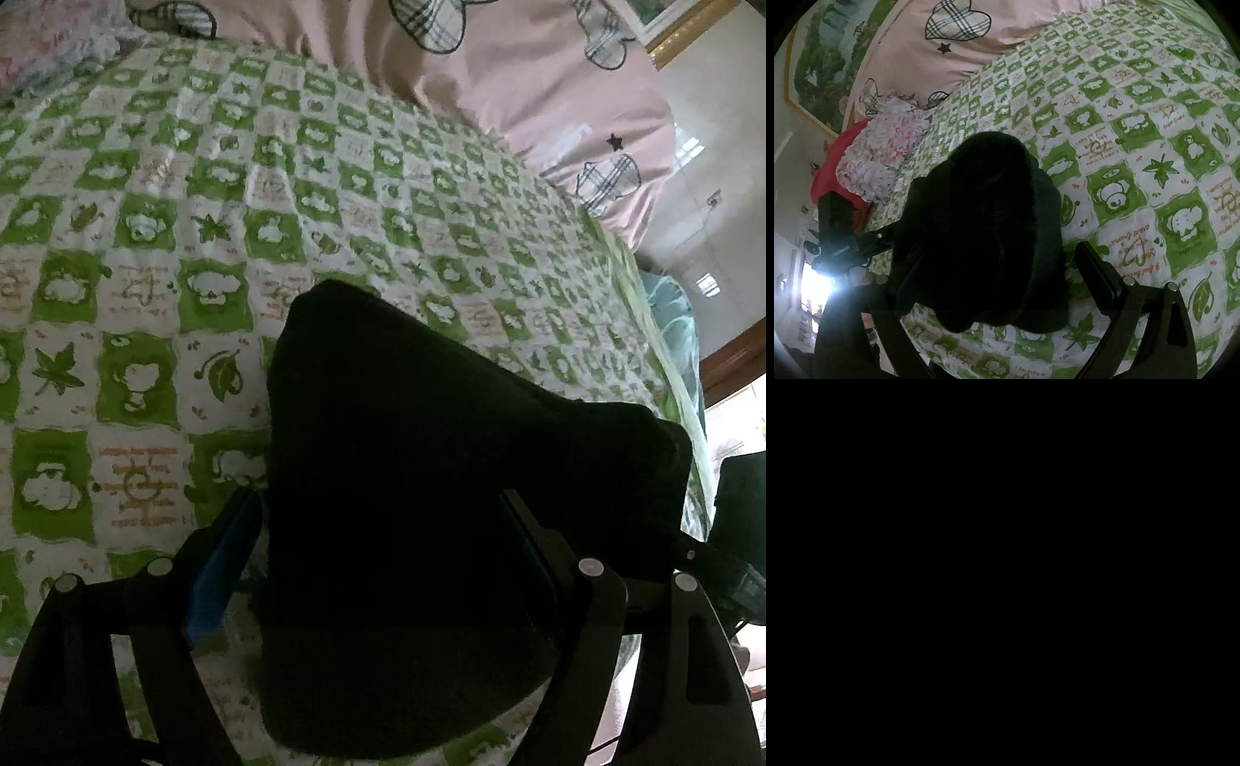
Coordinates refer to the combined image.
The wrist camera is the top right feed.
The depth at the sheet at <1153, 146> is 10cm.
In the real scene, pixel <1105, 252> and the floral pillow at <881, 152> are separated by 70cm, point to point.
The camera sees the floral pillow at <881, 152> at a depth of 53cm.
